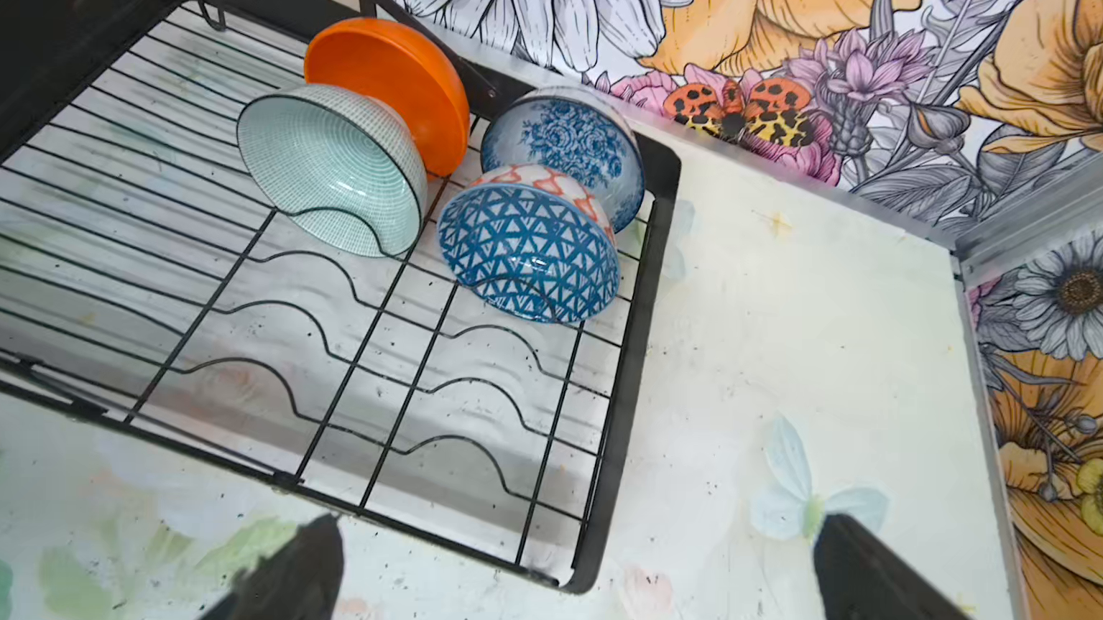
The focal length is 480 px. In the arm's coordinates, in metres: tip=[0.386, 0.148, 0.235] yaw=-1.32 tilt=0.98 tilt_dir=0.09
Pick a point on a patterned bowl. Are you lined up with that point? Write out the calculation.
Patterned bowl: at (525, 233)
Where the gripper would land if it went straight down: (486, 543)
Offset right in the picture ≈ 0.008 m
Offset up in the picture ≈ 0.182 m
Picture right, in the arm's axes = (cos(yaw), sin(yaw)) = (cos(-1.32), sin(-1.32)) = (0.248, -0.969)
Picture up, in the arm's axes = (-sin(yaw), cos(yaw)) = (0.969, 0.248)
Move = offset right × picture right + offset up × picture up = 0.008 × (0.248, -0.969) + 0.182 × (0.969, 0.248) = (0.178, 0.037) m
Goal = tip + move = (0.386, 0.148) + (0.178, 0.037) = (0.564, 0.185) m
Length of the move = √(0.178² + 0.037²) = 0.182 m
Lined up (within 0.02 m)? 0.182 ≥ 0.02, so no
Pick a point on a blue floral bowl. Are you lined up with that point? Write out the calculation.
Blue floral bowl: at (559, 128)
Where the gripper would land if it went straight down: (486, 543)
Offset right in the picture ≈ 0.027 m
Offset up in the picture ≈ 0.258 m
Picture right, in the arm's axes = (cos(yaw), sin(yaw)) = (cos(-1.32), sin(-1.32)) = (0.248, -0.969)
Picture up, in the arm's axes = (-sin(yaw), cos(yaw)) = (0.969, 0.248)
Move = offset right × picture right + offset up × picture up = 0.027 × (0.248, -0.969) + 0.258 × (0.969, 0.248) = (0.257, 0.038) m
Goal = tip + move = (0.386, 0.148) + (0.257, 0.038) = (0.643, 0.186) m
Length of the move = √(0.257² + 0.038²) = 0.260 m
Lined up (within 0.02 m)? 0.260 ≥ 0.02, so no
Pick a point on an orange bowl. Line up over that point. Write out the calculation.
Orange bowl: at (372, 57)
Where the gripper would land if it went straight down: (486, 543)
Offset right in the picture ≈ -0.102 m
Offset up in the picture ≈ 0.257 m
Picture right, in the arm's axes = (cos(yaw), sin(yaw)) = (cos(-1.32), sin(-1.32)) = (0.248, -0.969)
Picture up, in the arm's axes = (-sin(yaw), cos(yaw)) = (0.969, 0.248)
Move = offset right × picture right + offset up × picture up = -0.102 × (0.248, -0.969) + 0.257 × (0.969, 0.248) = (0.224, 0.163) m
Goal = tip + move = (0.386, 0.148) + (0.224, 0.163) = (0.610, 0.311) m
Length of the move = √(0.224² + 0.163²) = 0.277 m
Lined up already (within 0.02 m)? 0.277 ≥ 0.02, so no
